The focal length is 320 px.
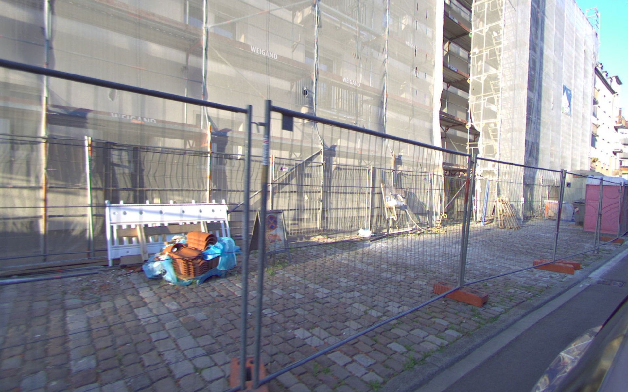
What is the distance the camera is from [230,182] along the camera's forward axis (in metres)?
8.84

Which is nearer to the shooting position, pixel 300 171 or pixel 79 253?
pixel 79 253

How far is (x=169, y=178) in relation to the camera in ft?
25.7

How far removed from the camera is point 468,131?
1737cm

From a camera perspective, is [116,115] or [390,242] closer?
[116,115]

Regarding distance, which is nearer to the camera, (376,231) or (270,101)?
(270,101)

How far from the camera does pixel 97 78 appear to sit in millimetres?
1587

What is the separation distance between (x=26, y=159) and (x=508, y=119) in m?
16.2

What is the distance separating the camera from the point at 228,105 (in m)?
2.05

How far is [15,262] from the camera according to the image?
16.3ft

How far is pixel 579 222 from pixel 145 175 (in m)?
19.6

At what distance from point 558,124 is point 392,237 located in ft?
70.0

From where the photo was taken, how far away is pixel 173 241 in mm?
5215

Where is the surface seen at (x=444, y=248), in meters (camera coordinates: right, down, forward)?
(3.31, 1.34, 8.02)

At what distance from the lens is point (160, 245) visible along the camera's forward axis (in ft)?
18.5

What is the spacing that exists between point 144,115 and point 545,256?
30.7 ft

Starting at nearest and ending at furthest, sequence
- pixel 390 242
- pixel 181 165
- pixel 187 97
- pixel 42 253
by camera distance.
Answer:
pixel 187 97 < pixel 42 253 < pixel 181 165 < pixel 390 242

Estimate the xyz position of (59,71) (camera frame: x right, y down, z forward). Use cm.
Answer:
(-115, -53, 149)

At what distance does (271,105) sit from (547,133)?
25.2 meters

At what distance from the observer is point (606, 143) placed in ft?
134

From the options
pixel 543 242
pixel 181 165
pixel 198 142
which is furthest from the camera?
pixel 543 242

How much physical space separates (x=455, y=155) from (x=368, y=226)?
894 centimetres

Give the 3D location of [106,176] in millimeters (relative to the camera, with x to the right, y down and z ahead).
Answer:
(-4762, -353, 7593)
